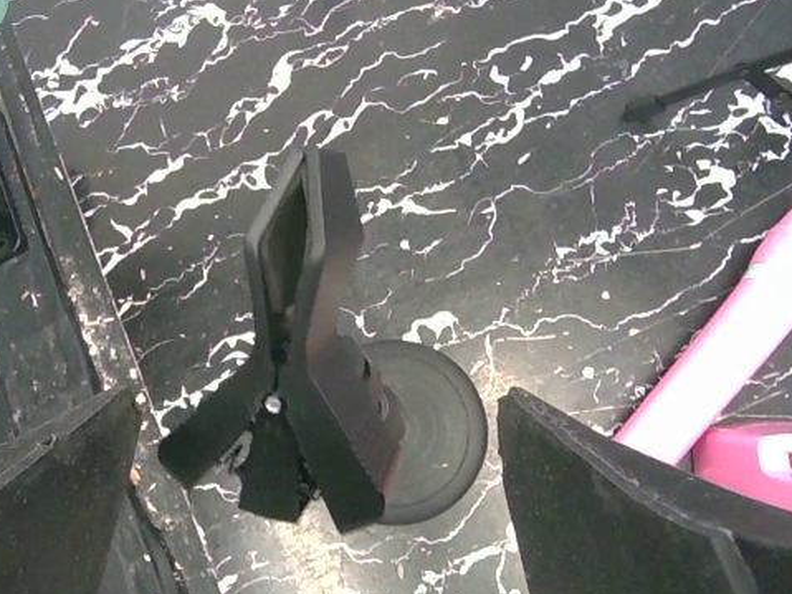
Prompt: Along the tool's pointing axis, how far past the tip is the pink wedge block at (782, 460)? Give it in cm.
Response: approx. 5.7 cm

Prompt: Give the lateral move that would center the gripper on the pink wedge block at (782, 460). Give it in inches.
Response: 8.3 in right

